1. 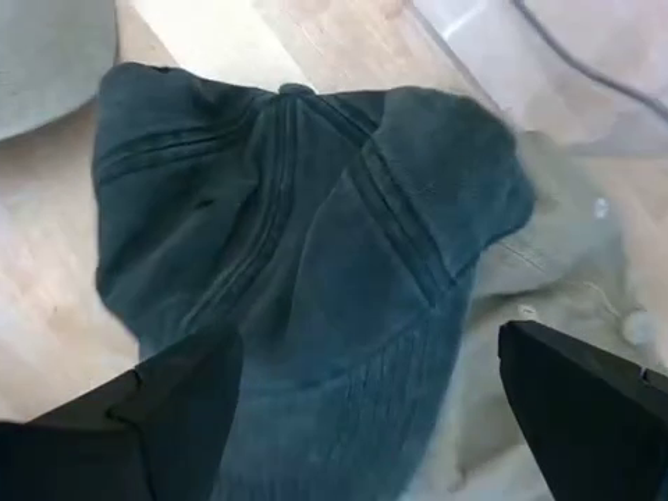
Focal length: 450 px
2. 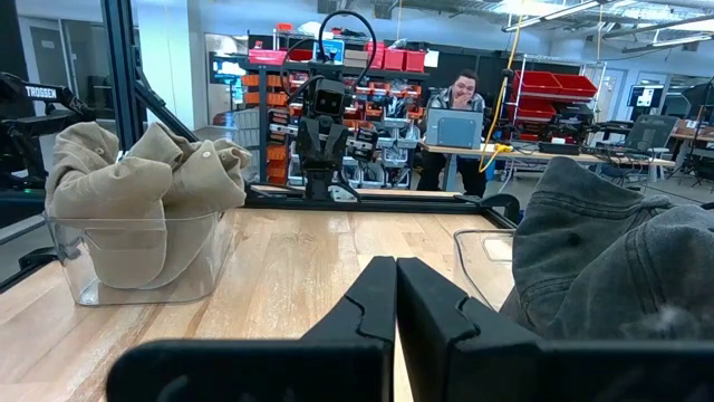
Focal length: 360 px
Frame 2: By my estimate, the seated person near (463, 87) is 253.0 centimeters from the camera.
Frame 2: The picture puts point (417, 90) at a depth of 248.0 centimeters.
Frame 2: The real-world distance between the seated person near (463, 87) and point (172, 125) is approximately 225.1 centimeters.
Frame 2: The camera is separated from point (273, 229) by 64.8 centimeters.
